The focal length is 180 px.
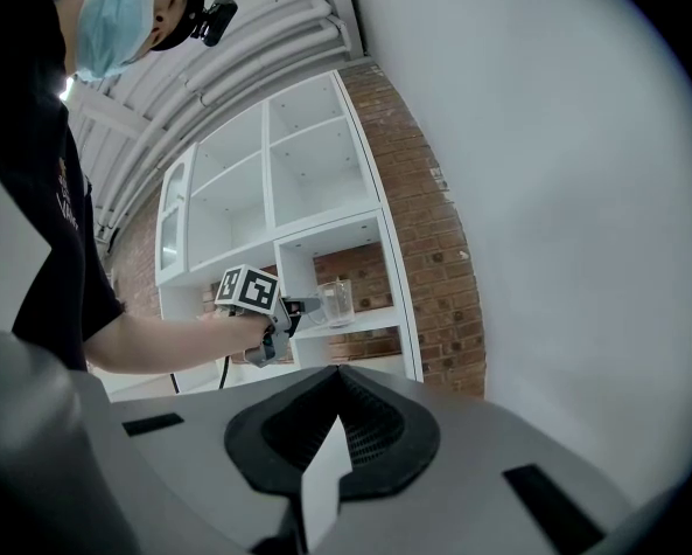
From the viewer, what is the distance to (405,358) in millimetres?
366

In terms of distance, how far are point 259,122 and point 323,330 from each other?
0.905 metres

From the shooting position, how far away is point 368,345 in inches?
26.98

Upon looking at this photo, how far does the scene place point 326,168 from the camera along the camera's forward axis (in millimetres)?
642

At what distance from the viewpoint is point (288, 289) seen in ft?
1.470

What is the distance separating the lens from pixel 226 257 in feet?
1.592

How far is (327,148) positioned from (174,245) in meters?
0.719

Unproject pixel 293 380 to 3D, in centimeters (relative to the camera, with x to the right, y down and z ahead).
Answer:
(-2.8, 5.5, 8.4)

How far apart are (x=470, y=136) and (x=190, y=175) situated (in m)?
1.074

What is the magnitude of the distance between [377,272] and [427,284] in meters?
0.200

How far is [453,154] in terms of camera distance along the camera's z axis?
1.712 feet

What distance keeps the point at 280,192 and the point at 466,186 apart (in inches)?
24.80

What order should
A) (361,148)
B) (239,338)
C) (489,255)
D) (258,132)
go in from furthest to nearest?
1. (258,132)
2. (489,255)
3. (361,148)
4. (239,338)

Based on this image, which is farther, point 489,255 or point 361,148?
point 489,255

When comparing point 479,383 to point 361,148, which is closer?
point 361,148

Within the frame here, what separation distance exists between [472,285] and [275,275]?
0.838 metres

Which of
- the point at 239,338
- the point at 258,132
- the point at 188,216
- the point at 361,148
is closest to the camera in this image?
the point at 239,338

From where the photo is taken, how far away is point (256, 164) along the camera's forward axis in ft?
1.701

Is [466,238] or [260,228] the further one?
[260,228]

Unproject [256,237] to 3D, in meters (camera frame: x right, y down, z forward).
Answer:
(-0.410, -0.183, 0.740)

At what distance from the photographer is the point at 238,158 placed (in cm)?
74.8

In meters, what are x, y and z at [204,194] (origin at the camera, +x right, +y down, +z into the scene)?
(-0.582, -0.347, 0.569)

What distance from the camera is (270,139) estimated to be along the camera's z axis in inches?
18.86
